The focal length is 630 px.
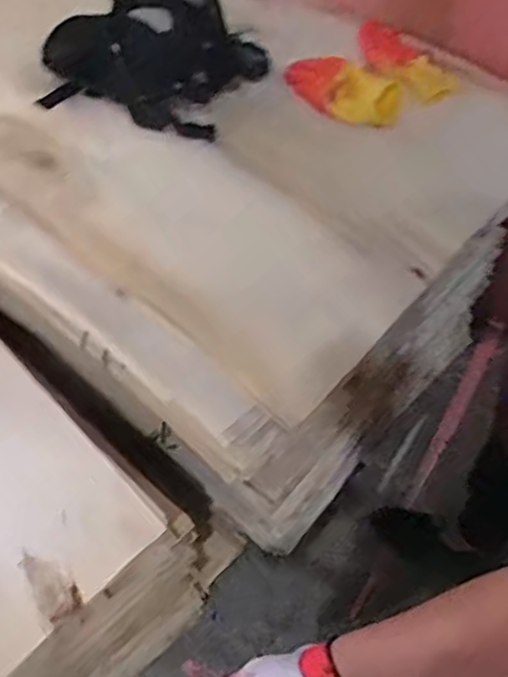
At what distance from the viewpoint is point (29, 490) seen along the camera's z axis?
0.89 metres

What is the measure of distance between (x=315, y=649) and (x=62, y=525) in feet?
1.42

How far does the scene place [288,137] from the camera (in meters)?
1.04

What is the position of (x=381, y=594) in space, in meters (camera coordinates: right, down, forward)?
(0.324, 0.655, 1.567)

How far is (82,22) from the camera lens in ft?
3.35

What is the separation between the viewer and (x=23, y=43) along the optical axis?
111.9 cm

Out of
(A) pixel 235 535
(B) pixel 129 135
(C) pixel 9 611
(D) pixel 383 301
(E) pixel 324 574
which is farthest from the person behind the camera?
(E) pixel 324 574

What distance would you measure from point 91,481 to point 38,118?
0.60 meters

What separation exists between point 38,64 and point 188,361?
62.5 centimetres

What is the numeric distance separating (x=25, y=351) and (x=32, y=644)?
2.418 ft

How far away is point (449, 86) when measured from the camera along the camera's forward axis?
1163 millimetres

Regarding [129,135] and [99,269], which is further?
[129,135]

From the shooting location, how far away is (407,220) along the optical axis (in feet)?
3.13

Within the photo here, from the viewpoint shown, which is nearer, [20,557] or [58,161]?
[20,557]

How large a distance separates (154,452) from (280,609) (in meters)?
0.53

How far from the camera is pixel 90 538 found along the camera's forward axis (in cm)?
84.3

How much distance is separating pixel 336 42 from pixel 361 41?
0.04 m

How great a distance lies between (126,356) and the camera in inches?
33.59

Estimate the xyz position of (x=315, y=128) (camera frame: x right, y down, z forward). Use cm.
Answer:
(10.1, -34.9, 108.7)

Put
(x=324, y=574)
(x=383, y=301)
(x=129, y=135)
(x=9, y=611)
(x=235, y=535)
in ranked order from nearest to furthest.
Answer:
(x=9, y=611) < (x=383, y=301) < (x=129, y=135) < (x=235, y=535) < (x=324, y=574)

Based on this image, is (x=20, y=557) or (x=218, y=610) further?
(x=218, y=610)

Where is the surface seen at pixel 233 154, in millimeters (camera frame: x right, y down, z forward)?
(-35, -291, 1026)

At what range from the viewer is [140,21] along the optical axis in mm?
957
